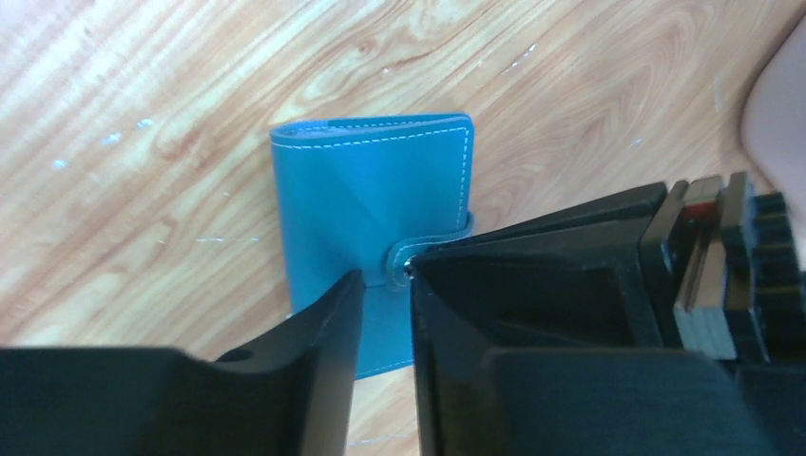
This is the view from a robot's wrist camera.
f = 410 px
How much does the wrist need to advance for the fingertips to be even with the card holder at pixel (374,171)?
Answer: 1.5 centimeters
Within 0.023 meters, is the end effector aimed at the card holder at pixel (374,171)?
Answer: No
